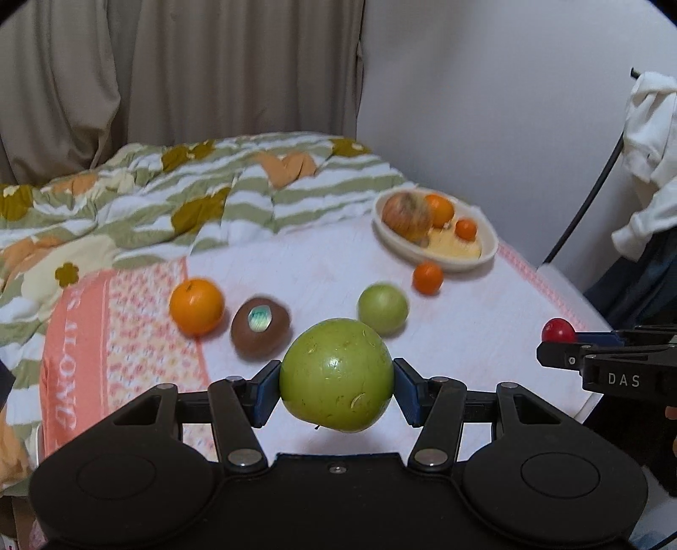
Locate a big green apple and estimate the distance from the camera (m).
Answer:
(337, 374), 0.121 m

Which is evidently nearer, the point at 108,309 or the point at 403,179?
the point at 108,309

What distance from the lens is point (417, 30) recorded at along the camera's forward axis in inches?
33.31

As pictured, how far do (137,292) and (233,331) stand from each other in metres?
0.157

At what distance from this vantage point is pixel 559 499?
39 millimetres

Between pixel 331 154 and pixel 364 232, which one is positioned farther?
pixel 331 154

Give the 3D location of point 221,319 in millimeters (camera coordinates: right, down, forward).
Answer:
(-122, 26, 314)

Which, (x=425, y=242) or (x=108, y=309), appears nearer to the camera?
(x=108, y=309)

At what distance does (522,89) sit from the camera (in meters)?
0.650

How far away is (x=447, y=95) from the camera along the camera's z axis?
2.938 feet

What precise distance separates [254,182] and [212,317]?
2.071ft

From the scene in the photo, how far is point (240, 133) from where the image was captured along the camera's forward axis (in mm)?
1296

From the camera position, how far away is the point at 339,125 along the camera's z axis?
143.4 centimetres

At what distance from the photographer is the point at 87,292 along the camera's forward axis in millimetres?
304

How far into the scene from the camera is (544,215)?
76.2cm

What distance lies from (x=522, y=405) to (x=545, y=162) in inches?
35.62

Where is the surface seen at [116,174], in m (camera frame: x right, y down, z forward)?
(-0.774, -0.423, 0.843)

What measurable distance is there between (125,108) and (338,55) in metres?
0.987
